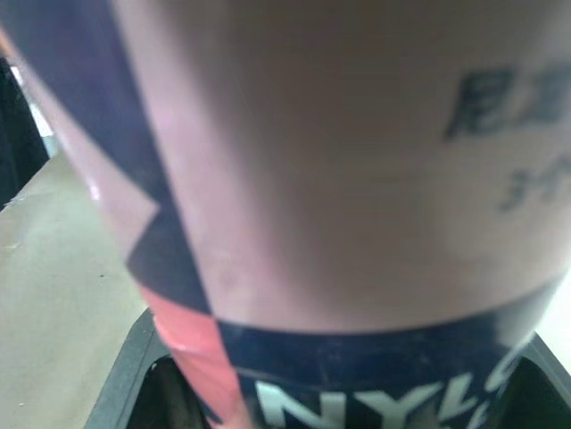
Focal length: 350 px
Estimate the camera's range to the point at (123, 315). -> That's 5.0 inches.
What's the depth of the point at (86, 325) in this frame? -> Its depth is about 4.9 inches.
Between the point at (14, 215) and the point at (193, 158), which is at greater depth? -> It's the point at (14, 215).
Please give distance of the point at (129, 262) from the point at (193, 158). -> Best guess: 1.0 inches.
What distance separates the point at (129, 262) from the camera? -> 2.2 inches, roughly.
